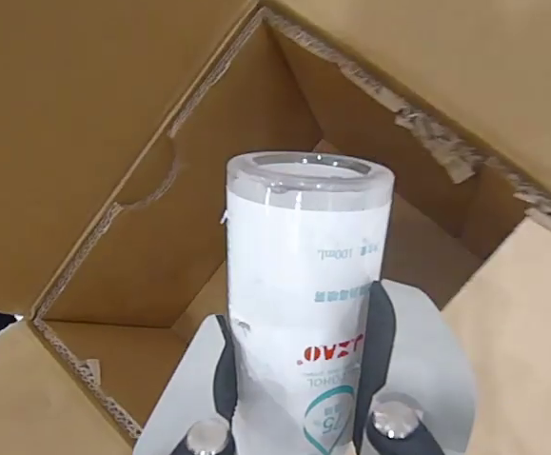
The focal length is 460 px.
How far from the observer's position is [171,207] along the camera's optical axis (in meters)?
0.33

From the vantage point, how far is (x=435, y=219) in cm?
35.7

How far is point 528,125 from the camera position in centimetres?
20.2

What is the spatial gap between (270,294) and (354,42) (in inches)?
7.00

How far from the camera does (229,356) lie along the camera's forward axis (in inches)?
4.43

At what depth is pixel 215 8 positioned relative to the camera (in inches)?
10.30

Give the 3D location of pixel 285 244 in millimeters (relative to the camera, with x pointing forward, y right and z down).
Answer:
(103, 2, 5)

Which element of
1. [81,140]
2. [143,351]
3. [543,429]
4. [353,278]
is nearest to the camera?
[353,278]

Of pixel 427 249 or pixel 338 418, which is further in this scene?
pixel 427 249

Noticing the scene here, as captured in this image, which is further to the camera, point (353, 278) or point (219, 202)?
point (219, 202)

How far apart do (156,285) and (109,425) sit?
0.13 metres

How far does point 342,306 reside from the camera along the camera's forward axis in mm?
106

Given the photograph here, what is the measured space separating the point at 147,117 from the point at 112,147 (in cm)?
2.5

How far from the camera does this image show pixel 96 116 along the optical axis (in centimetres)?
25.2

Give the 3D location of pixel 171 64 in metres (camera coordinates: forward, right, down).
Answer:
(0.265, -0.056, -0.086)

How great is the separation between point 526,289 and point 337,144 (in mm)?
231

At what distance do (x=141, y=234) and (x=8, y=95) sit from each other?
12.5cm

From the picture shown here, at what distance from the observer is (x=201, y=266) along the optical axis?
395mm

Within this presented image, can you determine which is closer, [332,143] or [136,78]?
[136,78]

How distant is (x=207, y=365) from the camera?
10.5 cm

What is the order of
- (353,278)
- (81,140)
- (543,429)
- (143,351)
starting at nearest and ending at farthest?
(353,278) < (543,429) < (81,140) < (143,351)

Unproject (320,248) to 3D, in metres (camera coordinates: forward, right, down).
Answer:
(0.102, 0.010, 0.006)

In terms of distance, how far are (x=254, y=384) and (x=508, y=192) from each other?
0.17 meters
